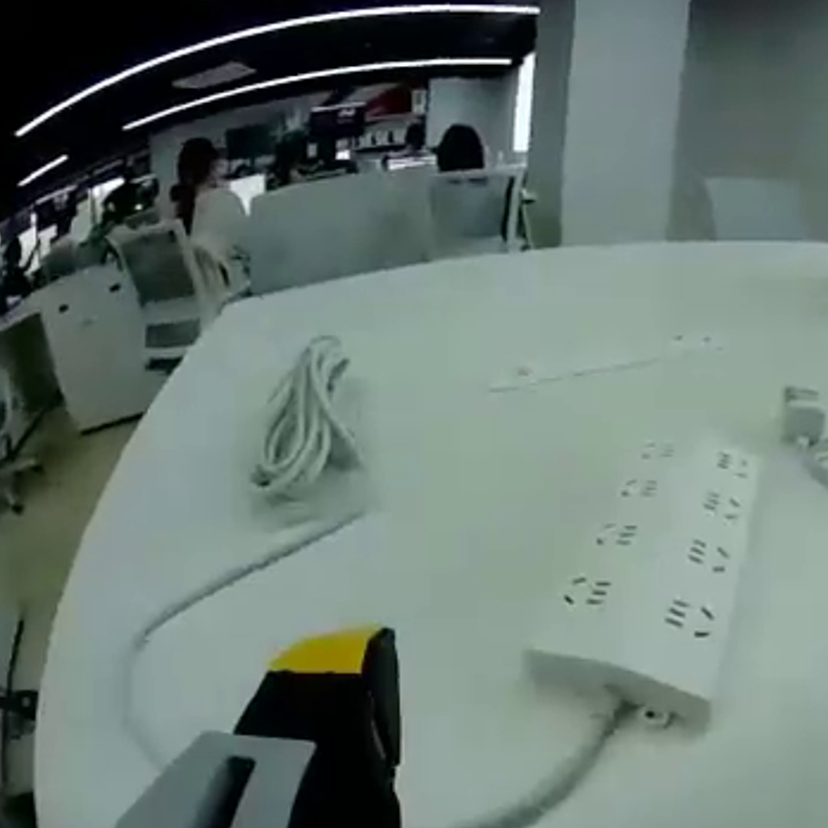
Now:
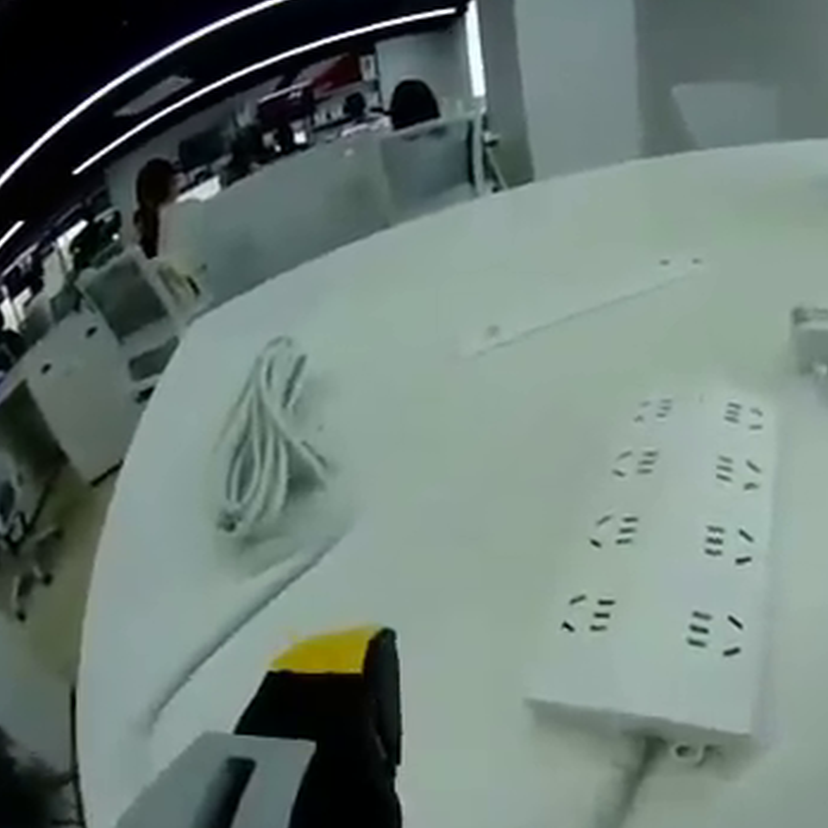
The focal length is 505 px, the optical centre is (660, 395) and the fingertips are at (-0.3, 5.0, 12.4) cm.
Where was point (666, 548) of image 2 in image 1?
[657, 552]
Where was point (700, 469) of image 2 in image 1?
[692, 499]
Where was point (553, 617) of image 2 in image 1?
[555, 591]
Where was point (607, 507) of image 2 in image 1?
[612, 517]
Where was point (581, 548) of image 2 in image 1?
[586, 543]
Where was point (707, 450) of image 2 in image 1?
[699, 486]
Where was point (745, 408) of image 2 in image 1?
[734, 459]
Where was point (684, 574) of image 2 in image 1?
[669, 573]
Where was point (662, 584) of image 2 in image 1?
[651, 577]
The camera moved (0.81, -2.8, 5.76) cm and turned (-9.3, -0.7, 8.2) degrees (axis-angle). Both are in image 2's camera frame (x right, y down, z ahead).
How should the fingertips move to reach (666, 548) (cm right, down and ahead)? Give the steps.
Match in image 1: (657, 552)
Lens distortion: small
With the camera's turn undone = (657, 552) rotated by (9.3, 0.7, -8.2) degrees = (679, 464)
Disparity in y = 464 - 548 = -84 px
Pixels from centre = 464 - 395 = 69 px
Depth = (focal length · move down - pixels from centre · move ahead) / disparity = (505 · (-2.8) - 69 · 5.76) / (-84) = (-1414 - 397.44) / (-84) = -1811.44 / (-84) = 21.6 cm
Right of the camera ≈ 0.2 cm
Down from the camera ≈ 6.7 cm
From the fingertips = (right, down, depth) - fingertips = (0.2, 6.7, 21.6) - (-0.3, 5.0, 12.4) = (0.5, 1.7, 9.2) cm
Is that point where the fingertips would close? no
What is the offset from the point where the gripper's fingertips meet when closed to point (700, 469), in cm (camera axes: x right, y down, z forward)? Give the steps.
Match in image 1: (692, 499)
Lens distortion: small
With the camera's turn undone = (692, 499) rotated by (9.3, 0.7, -8.2) degrees = (706, 410)
Disparity in y = 410 - 469 = -59 px
Pixels from centre = 410 - 395 = 15 px
Depth = (focal length · move down - pixels from centre · move ahead) / disparity = (505 · (-2.8) - 15 · 5.76) / (-59) = (-1414 - 86.4) / (-59) = -1500.4 / (-59) = 25.4 cm
Right of the camera = (x - centre x) · depth / focal length = (700 - 660) · 25.4 / 505 = 2.0 cm
Down from the camera = (y - centre y) · depth / focal length = (469 - 395) · 25.4 / 505 = 3.7 cm
From the fingertips = (right, down, depth) - fingertips = (2.0, 3.7, 25.4) - (-0.3, 5.0, 12.4) = (2.3, -1.3, 13.0) cm
Is that point where the fingertips would close? no
